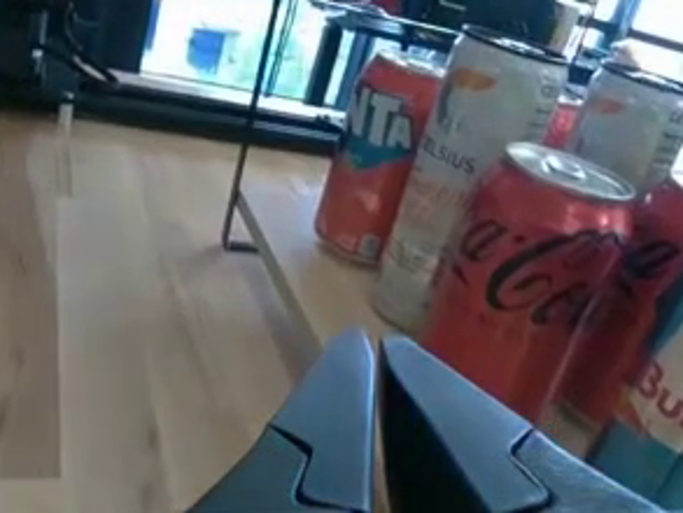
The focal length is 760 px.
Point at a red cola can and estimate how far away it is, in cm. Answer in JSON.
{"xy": [530, 257], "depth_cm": 28.9}
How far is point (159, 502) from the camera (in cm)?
31.6
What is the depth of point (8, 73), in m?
0.663
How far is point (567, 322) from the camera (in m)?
0.301
